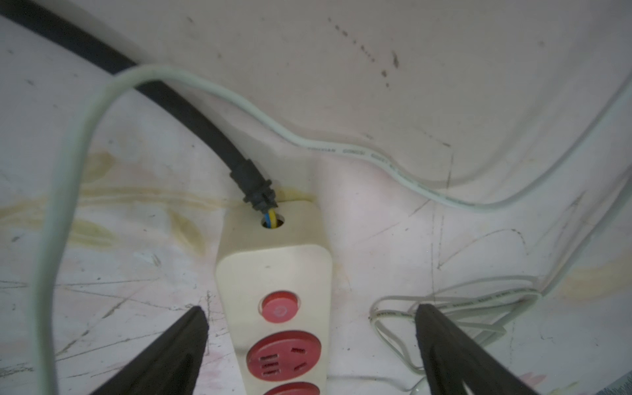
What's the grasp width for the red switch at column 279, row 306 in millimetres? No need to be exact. 16
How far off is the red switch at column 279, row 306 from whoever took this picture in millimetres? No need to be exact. 99
